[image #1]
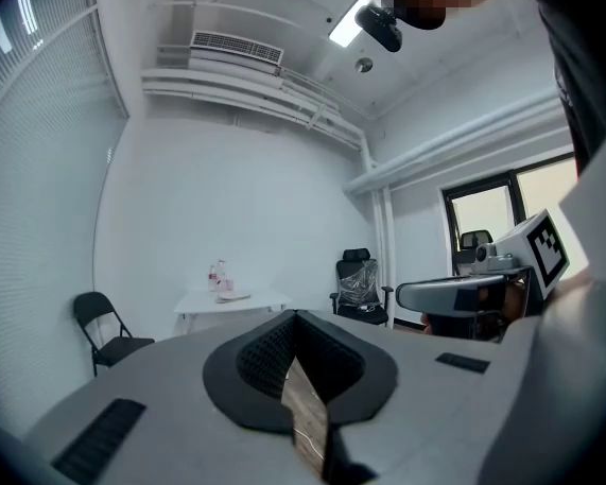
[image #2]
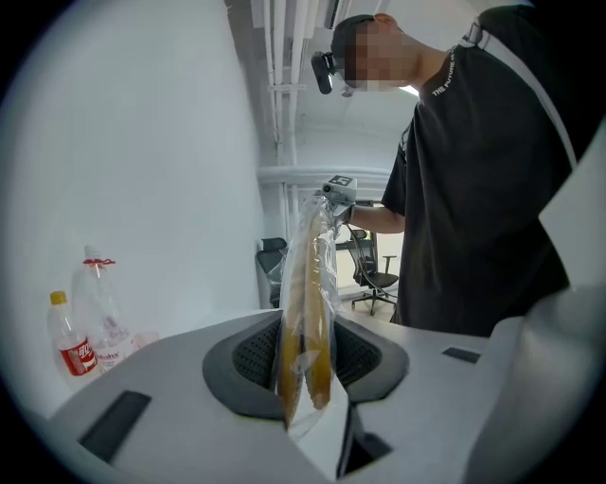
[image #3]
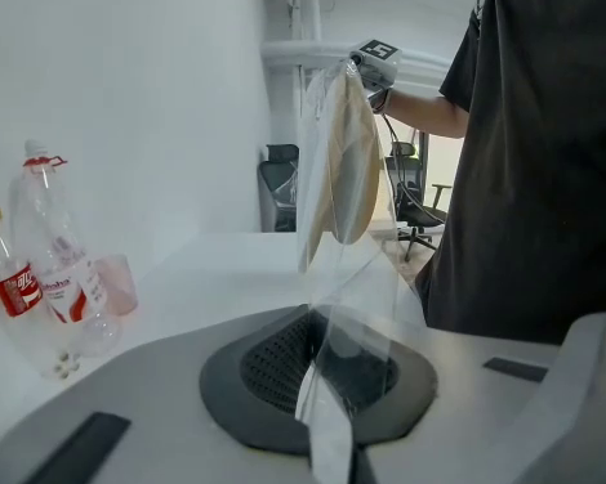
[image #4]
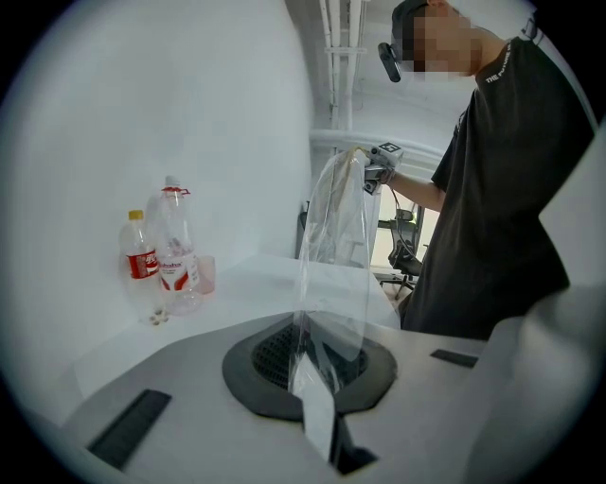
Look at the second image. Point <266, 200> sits 7 feet from the camera.
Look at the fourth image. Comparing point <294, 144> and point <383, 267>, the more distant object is point <383, 267>.
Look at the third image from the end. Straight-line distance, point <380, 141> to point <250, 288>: 11 feet.
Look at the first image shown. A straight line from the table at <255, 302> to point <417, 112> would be 9 feet long.
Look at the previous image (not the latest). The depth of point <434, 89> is 5 feet.
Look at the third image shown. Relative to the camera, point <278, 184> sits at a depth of 5 feet.
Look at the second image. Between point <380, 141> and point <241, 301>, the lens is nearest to point <241, 301>.
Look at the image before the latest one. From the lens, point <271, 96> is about 6 feet away.
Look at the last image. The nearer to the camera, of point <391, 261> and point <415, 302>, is point <415, 302>.
